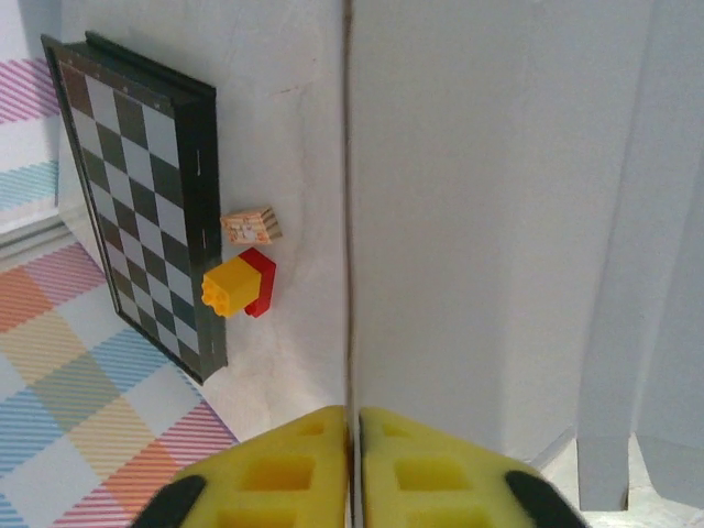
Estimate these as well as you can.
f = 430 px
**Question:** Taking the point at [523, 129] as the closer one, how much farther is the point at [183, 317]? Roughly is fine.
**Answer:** 26 cm

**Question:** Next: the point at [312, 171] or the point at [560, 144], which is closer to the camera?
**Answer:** The point at [560, 144]

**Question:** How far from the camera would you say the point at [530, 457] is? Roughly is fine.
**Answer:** 30 cm

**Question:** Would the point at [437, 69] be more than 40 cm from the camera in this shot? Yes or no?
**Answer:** No

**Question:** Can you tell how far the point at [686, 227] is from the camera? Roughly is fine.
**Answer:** 20 cm

